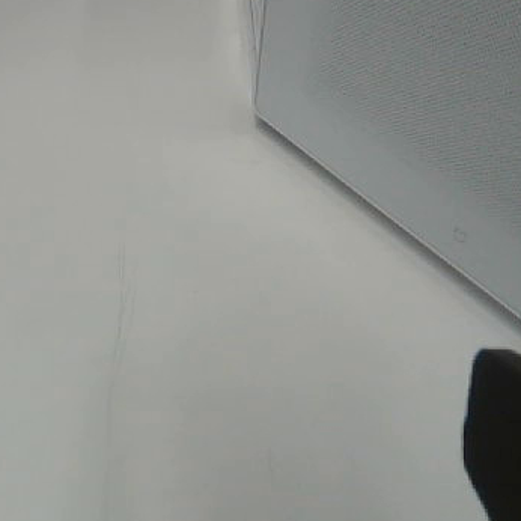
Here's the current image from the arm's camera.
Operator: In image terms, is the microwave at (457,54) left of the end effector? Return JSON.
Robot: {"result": false}
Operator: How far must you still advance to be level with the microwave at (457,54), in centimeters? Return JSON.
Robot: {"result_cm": 28.1}
